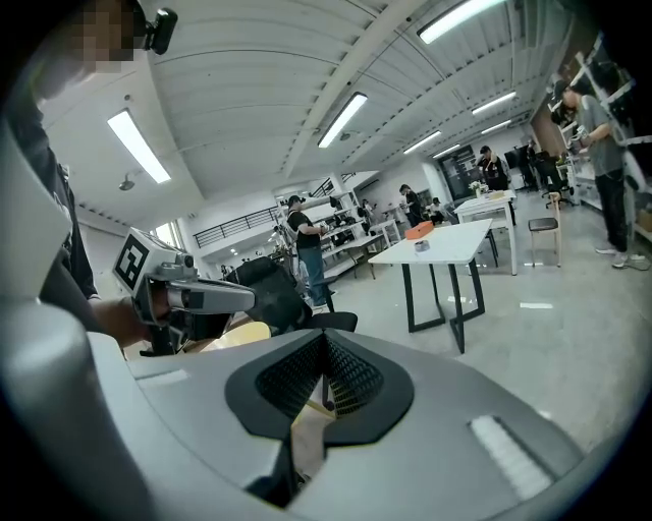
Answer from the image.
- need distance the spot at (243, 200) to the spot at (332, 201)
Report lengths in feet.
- ~19.4 ft
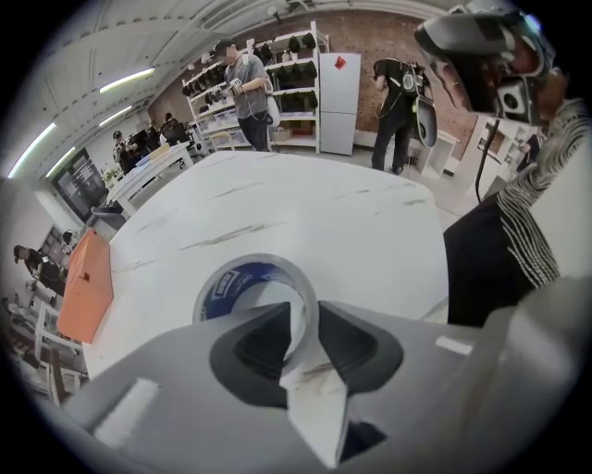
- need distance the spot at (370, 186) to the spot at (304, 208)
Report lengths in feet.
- ~0.5 ft
